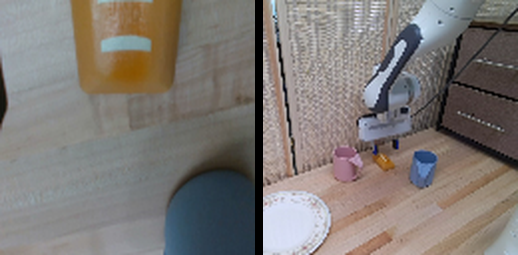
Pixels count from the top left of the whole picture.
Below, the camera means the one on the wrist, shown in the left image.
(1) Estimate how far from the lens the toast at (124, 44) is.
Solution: 94 mm
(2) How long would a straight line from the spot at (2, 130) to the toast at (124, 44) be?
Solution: 87 mm
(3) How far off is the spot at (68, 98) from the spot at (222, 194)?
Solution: 100 mm
